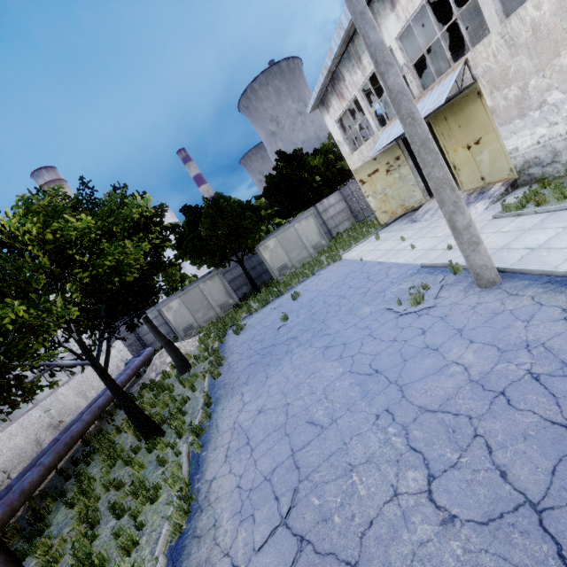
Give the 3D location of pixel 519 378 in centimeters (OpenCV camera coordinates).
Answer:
(348, 140, 418)

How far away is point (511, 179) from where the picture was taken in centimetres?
1149

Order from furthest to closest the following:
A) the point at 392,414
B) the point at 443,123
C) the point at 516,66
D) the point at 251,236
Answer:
the point at 251,236
the point at 443,123
the point at 516,66
the point at 392,414

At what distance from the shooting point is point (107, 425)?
14.0m

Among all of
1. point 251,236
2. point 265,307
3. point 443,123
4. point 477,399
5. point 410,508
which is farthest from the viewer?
point 251,236

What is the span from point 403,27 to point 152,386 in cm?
2049

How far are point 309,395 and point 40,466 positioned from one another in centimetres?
993

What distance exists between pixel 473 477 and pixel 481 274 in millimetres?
4621

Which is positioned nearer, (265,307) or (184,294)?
(265,307)

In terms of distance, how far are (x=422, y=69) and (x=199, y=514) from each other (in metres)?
29.6

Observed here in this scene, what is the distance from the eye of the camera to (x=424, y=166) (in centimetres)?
612

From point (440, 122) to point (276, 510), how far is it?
51.1 feet

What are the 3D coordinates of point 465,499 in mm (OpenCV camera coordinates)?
(2085, 2470, 3246)

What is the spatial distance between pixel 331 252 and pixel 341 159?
40.6 ft

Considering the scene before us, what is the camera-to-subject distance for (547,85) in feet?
29.0

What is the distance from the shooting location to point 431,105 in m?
11.2

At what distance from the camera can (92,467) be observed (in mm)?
10289

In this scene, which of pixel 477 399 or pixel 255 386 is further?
pixel 255 386

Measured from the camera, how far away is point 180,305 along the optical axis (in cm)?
2238

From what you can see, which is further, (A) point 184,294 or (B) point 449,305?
(A) point 184,294

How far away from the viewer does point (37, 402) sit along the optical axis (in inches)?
520

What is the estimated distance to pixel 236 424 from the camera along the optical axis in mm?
7391

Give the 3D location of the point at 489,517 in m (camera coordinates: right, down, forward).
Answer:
(2.17, 2.47, 2.99)
